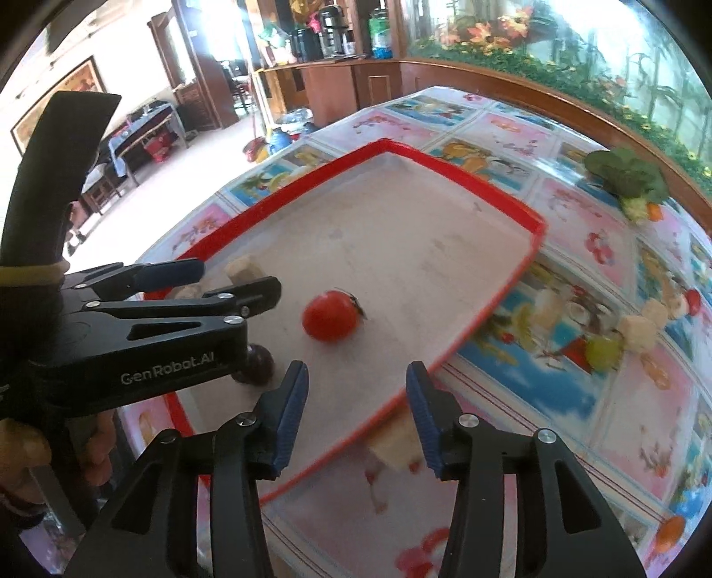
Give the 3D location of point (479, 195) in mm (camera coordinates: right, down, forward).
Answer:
(115, -92, 218)

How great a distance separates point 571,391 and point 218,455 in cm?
19.7

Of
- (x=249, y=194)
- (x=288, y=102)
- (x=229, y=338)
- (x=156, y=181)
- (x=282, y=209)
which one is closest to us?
(x=229, y=338)

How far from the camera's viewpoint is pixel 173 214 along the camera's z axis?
1774 mm

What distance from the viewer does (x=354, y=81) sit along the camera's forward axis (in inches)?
42.00

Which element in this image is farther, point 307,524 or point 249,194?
point 249,194

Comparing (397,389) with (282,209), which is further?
(282,209)

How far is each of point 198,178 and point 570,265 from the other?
104.32 inches

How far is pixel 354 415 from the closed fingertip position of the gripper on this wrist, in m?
0.036

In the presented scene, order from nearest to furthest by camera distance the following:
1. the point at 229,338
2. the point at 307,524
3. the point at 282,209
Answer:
the point at 229,338 < the point at 307,524 < the point at 282,209

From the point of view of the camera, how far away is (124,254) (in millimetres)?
1643

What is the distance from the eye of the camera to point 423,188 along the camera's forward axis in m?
0.250

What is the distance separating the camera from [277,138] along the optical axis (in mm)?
1412

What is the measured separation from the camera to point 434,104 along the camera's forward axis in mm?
391

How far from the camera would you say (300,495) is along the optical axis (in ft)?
0.407

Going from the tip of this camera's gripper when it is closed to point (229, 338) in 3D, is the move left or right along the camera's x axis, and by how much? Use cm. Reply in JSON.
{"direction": "left", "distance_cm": 4.2}

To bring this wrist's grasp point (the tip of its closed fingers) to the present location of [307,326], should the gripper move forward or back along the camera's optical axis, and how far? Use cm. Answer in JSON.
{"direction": "forward", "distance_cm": 3.2}

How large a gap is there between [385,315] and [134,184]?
12.577 ft

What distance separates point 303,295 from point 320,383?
0.222 feet

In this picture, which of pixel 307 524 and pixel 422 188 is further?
pixel 422 188

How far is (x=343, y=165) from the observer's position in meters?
0.260

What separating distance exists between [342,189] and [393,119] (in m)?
0.207

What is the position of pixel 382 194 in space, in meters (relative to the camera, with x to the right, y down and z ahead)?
(0.028, -0.098, 0.250)

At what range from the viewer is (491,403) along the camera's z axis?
140 mm

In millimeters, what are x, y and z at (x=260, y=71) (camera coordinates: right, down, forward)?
(-657, -1584, 1353)

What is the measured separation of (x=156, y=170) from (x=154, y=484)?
3.840 meters

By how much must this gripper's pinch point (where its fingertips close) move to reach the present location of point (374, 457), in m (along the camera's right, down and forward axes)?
(0.011, 0.053, 0.005)
